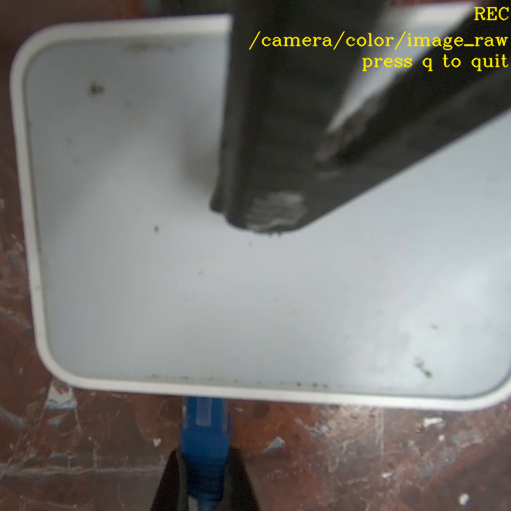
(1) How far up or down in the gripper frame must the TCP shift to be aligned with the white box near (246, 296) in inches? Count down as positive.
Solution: -2.2
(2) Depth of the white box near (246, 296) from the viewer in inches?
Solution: 2.7
